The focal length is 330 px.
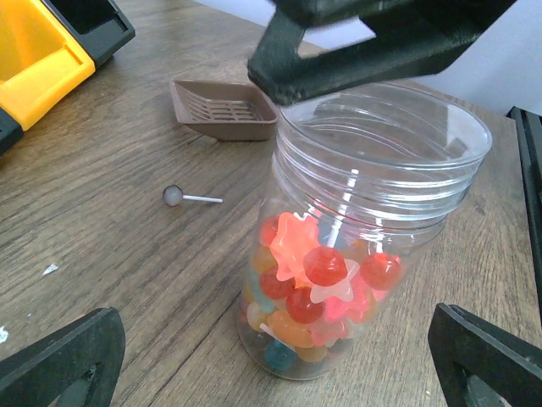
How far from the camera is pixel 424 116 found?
118 millimetres

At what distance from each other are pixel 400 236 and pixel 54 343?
94 millimetres

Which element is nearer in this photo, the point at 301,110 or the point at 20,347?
the point at 301,110

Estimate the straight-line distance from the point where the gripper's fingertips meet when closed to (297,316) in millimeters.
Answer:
39

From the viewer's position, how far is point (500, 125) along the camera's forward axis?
0.489 metres

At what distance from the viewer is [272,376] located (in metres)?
0.163

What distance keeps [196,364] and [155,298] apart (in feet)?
0.142

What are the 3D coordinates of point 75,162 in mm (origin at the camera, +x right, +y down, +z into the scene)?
(-151, -33, 250)

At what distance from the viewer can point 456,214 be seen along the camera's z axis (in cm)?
29.9

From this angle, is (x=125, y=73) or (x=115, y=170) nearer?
(x=115, y=170)

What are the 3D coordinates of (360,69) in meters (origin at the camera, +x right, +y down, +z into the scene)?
(0.025, -0.040, 0.096)

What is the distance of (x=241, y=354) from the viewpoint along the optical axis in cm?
16.8

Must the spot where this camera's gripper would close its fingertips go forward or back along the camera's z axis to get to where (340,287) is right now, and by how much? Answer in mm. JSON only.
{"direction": "forward", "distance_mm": 24}

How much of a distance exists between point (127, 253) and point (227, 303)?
0.225ft

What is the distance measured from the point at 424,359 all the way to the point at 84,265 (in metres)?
0.200

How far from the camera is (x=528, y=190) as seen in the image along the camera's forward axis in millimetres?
354

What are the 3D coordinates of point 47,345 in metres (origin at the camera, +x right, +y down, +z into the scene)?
(-0.049, 0.030, 0.071)

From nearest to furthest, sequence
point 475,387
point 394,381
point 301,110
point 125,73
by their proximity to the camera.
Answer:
point 475,387
point 301,110
point 394,381
point 125,73

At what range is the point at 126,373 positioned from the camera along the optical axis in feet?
0.495

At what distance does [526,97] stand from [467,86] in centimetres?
9.2

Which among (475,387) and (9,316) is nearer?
(475,387)

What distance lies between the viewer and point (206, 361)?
0.162 meters

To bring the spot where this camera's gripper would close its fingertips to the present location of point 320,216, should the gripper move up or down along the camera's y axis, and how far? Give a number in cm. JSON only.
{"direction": "up", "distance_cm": 3.2}

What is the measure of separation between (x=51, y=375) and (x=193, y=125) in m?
0.244

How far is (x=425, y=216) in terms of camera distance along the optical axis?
0.098 meters

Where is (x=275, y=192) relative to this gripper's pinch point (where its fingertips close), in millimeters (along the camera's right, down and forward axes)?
(0, -39, 19)

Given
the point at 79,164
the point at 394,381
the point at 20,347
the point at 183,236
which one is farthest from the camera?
the point at 79,164
